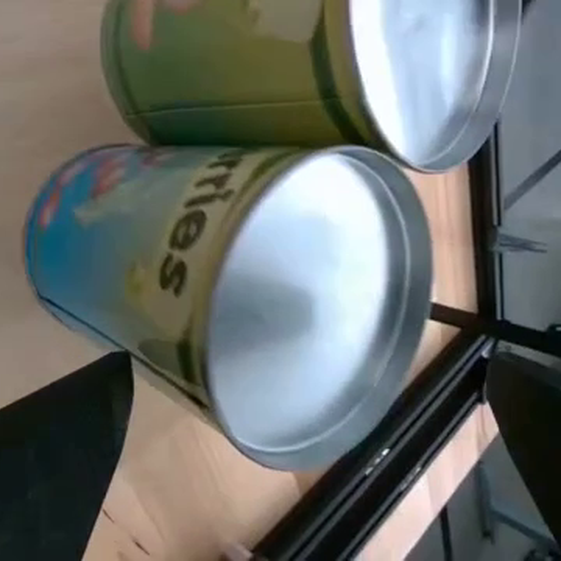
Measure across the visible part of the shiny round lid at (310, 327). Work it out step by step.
Real span: about 7.1 cm
Edges: (262, 463), (374, 152)
Apparent span = sqrt((374 - 262)^2 + (463 - 152)^2) = 331 px
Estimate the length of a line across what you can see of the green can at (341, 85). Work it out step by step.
Real span: about 11.8 cm
Edges: (108, 85), (507, 85)
Apparent span = 507 - 108 = 399 px
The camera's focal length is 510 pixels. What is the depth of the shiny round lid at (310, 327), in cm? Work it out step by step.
Distance = focal length * real span / apparent span = 510 * 7.1 / 331 = 10.9 cm
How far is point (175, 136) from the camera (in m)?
0.157
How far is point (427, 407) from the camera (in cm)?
41.8
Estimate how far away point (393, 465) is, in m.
0.399
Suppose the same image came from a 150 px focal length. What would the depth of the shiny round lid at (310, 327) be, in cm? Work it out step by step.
Distance = focal length * real span / apparent span = 150 * 7.1 / 331 = 3.2 cm
